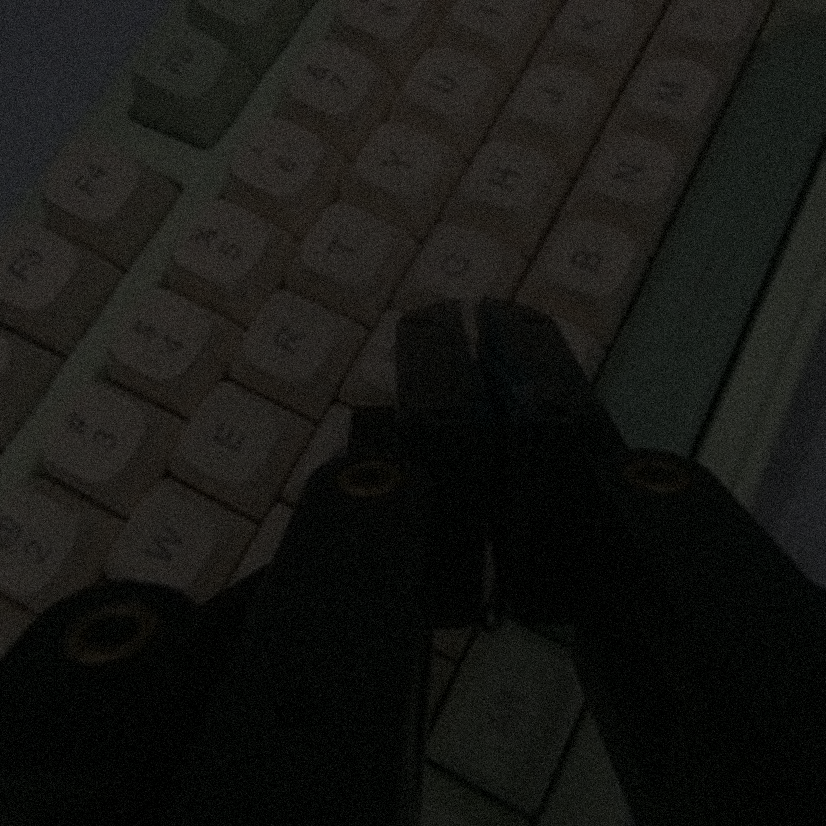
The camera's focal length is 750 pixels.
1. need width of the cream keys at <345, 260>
1.6 cm
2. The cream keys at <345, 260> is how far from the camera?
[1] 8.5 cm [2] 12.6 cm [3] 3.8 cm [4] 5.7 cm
[2]
